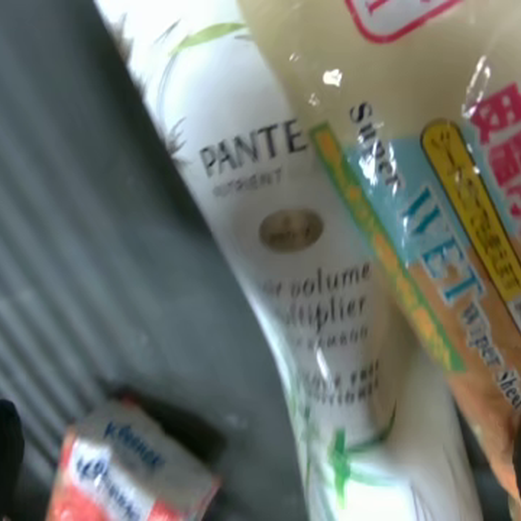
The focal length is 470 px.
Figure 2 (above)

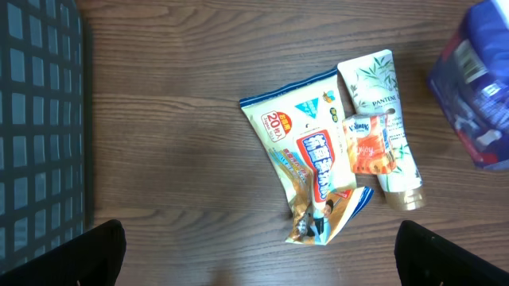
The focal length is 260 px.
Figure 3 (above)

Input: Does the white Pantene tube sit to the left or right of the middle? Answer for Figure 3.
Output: right
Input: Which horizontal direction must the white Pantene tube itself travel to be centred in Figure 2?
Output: left
